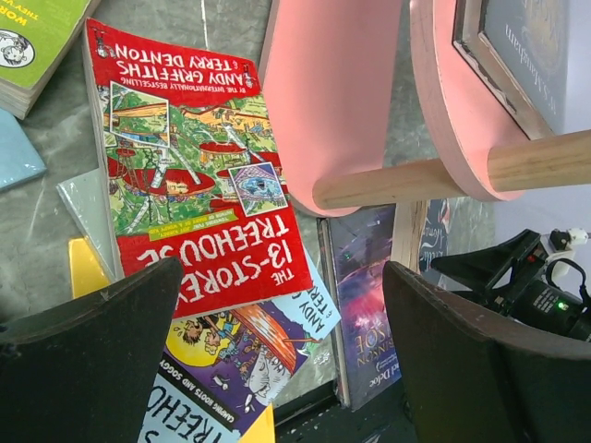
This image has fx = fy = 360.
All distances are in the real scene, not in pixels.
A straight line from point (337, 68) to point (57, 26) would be 27 centimeters long.
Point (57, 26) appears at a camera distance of 20 centimeters.
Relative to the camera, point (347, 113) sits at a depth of 40 centimeters.
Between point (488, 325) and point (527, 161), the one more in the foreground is point (488, 325).
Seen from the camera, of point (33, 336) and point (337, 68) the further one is point (337, 68).
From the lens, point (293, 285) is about 26 centimeters away.
